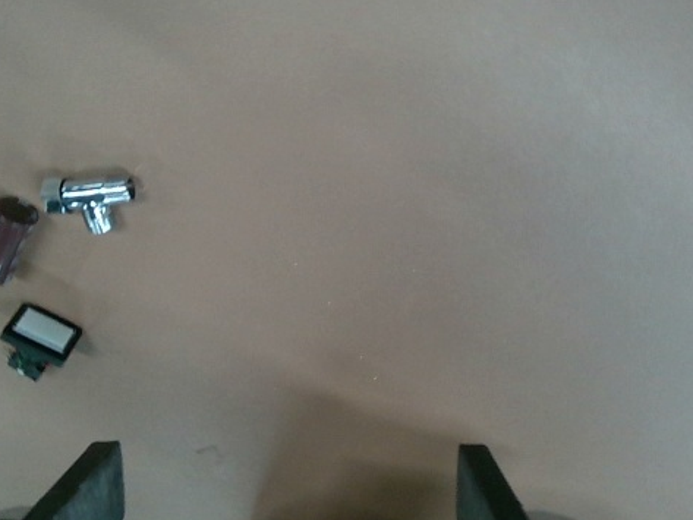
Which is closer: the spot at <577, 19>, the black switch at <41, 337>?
spot at <577, 19>
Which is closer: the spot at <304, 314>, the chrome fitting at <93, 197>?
chrome fitting at <93, 197>
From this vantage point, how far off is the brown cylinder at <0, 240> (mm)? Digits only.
377
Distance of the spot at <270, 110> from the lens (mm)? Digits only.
361
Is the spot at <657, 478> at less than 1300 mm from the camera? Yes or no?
Yes.
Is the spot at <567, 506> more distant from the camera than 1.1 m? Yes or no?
No.
